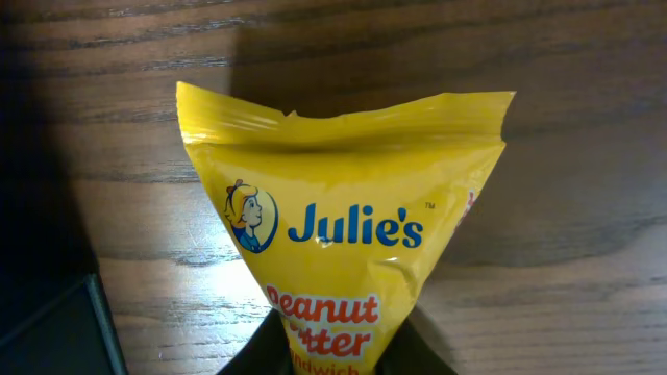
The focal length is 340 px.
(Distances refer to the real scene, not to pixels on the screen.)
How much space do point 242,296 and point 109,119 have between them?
61mm

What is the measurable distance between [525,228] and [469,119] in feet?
0.121

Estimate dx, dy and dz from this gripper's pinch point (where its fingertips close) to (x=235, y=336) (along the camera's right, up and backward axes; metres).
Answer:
(-0.030, -0.013, -0.012)

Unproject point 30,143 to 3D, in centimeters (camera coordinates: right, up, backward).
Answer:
(-8.0, 1.1, -8.9)

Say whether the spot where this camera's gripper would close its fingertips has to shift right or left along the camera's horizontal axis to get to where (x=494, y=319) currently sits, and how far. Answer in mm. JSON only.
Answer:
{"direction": "right", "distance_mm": 49}

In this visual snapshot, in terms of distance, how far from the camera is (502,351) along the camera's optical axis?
0.340 feet

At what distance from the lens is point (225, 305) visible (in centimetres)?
10.3

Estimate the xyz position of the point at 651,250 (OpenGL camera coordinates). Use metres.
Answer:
(0.086, -0.017, -0.090)

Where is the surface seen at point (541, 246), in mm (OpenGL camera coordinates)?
(57, -16, -91)

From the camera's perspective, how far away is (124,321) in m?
0.107

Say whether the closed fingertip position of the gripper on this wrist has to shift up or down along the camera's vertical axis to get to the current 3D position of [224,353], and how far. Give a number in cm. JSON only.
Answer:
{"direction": "down", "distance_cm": 2.0}

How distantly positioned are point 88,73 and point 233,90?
0.036m

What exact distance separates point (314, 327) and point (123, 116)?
0.229ft

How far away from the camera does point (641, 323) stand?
0.098m

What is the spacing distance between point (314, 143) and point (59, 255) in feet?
0.283

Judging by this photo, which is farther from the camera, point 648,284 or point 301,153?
point 648,284

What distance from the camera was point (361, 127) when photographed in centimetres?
7.7

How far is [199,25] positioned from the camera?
0.078 meters

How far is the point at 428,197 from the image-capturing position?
67 mm

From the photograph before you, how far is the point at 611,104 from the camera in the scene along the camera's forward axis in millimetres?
79

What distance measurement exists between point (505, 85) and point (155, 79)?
0.275 feet

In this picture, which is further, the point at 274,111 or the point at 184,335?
the point at 184,335

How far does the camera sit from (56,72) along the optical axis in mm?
82

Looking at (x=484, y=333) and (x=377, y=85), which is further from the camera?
(x=484, y=333)

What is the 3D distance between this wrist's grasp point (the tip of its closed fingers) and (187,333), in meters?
0.049
